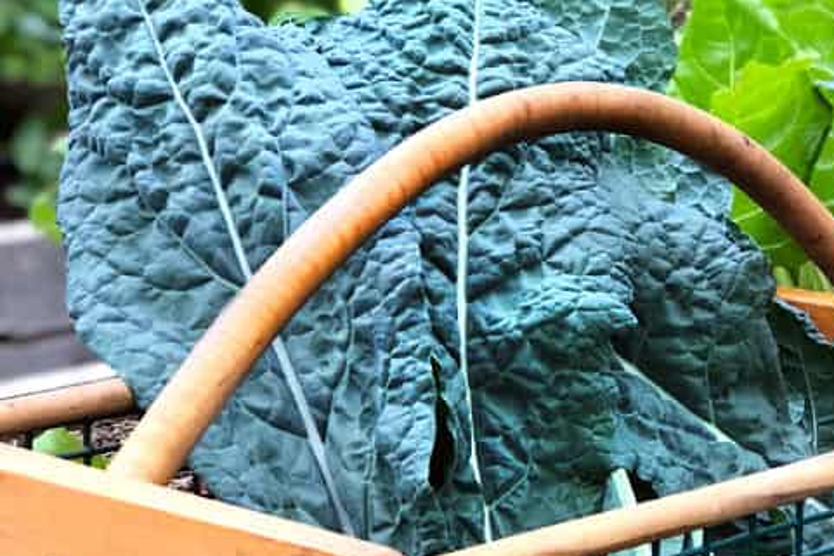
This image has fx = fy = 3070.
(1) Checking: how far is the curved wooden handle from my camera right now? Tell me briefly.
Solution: It's roughly 958 mm from the lens.
